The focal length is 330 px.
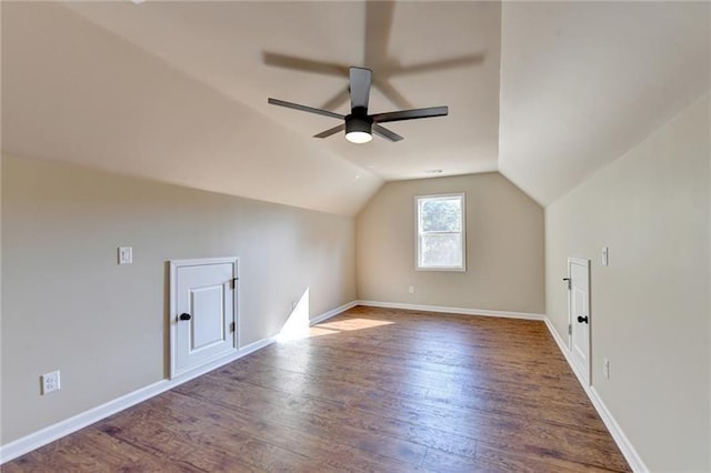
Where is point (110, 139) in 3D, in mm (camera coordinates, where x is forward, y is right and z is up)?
(2275, -1710, 679)

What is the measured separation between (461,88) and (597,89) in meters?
0.95

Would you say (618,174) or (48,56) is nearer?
(48,56)

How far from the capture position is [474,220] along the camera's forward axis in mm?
5547

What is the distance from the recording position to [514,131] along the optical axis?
2947 millimetres

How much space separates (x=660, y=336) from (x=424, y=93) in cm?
201

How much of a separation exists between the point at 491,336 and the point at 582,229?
2.00 m

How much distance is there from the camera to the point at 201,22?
163cm

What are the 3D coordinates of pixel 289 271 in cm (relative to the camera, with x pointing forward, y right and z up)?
(459, -93, -49)

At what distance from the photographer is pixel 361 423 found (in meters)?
2.31

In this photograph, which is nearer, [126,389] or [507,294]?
[126,389]

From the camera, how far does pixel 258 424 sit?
230 centimetres

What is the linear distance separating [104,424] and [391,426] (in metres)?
2.04

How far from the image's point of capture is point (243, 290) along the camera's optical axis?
380 cm

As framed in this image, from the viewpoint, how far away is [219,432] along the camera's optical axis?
7.28ft

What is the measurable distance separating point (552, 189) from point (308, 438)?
3568 mm

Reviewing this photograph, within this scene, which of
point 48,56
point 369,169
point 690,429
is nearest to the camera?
point 690,429

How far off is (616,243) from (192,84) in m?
2.99

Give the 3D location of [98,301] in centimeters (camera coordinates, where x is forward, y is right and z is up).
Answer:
(243, -192, -48)

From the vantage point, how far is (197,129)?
257 cm

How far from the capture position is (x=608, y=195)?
226 cm

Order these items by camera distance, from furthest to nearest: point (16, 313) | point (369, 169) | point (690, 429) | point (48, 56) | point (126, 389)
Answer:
point (369, 169) → point (126, 389) → point (16, 313) → point (48, 56) → point (690, 429)

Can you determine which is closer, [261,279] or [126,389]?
[126,389]
